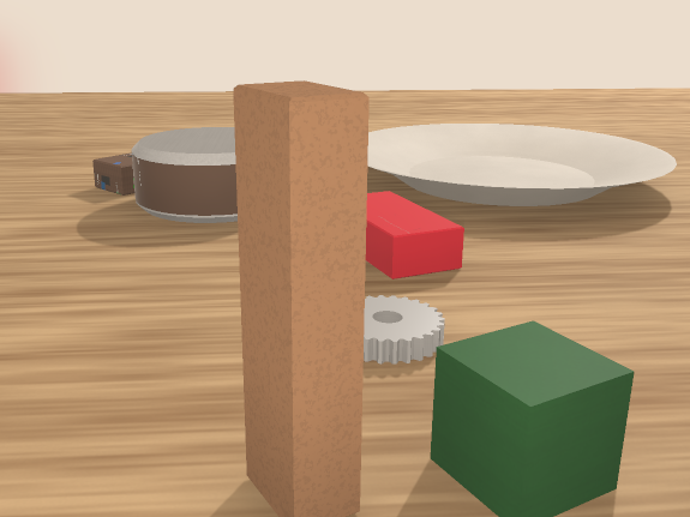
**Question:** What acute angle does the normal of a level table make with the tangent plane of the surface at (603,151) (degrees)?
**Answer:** 68 degrees

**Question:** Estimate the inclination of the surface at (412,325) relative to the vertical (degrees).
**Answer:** 90 degrees

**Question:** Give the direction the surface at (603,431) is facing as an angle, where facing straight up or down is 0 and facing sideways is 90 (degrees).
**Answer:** 90 degrees

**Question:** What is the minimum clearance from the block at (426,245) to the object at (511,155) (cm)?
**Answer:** 2.6 cm

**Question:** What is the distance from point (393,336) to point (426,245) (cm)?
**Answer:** 7.6 cm

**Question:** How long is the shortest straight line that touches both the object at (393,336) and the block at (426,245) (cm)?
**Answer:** 3.5 cm

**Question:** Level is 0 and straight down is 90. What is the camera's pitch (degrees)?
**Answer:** 20 degrees

